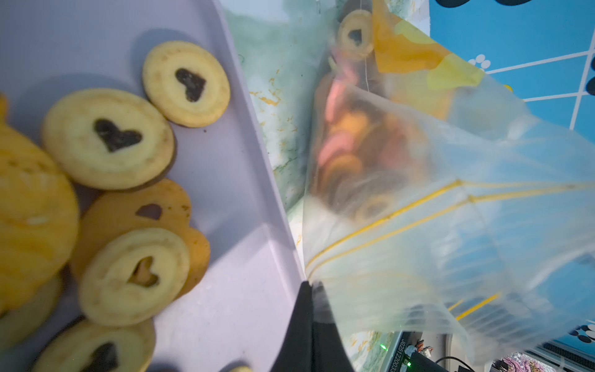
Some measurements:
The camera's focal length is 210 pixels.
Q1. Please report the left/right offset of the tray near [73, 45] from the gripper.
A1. Roughly 2.9 inches to the left for the tray near [73, 45].

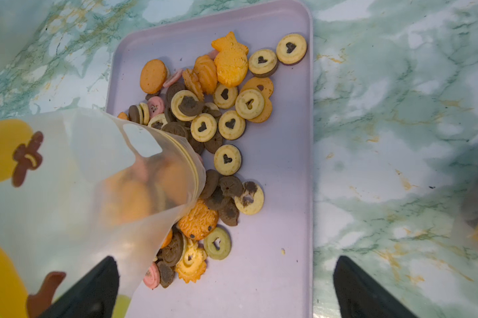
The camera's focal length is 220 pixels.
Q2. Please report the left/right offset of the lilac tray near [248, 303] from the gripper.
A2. Roughly 1.0 inches to the right for the lilac tray near [248, 303].

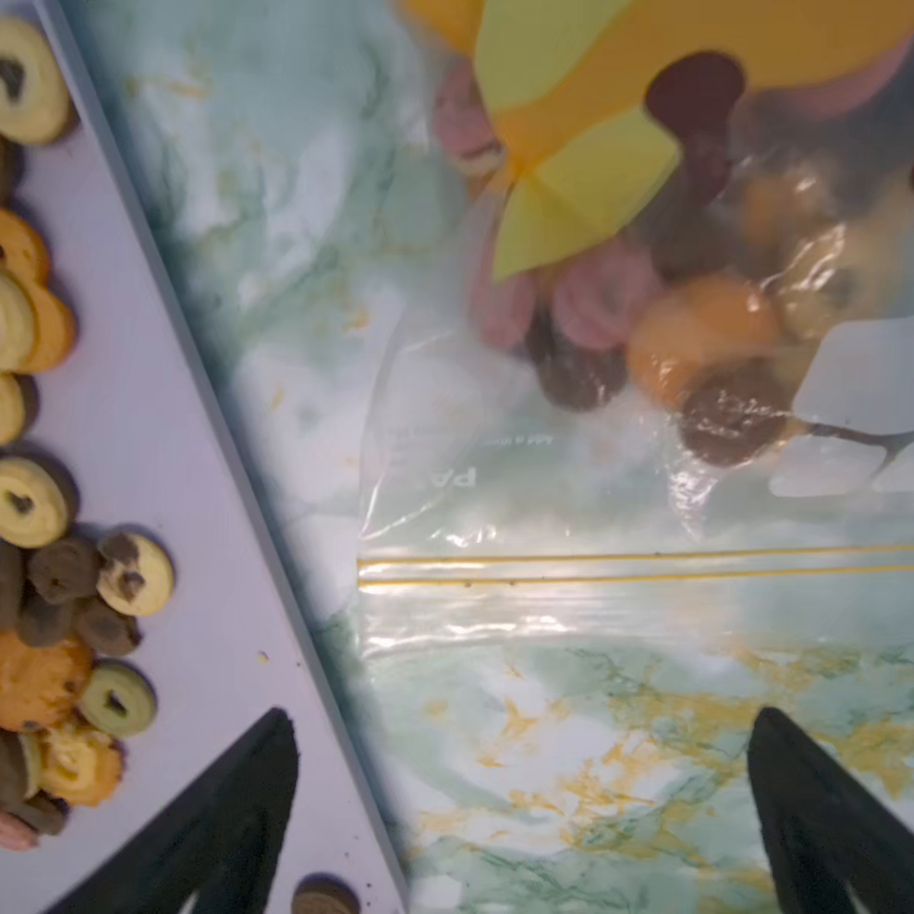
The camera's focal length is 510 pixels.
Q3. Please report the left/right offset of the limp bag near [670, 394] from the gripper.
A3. Roughly 2.0 inches to the right for the limp bag near [670, 394].

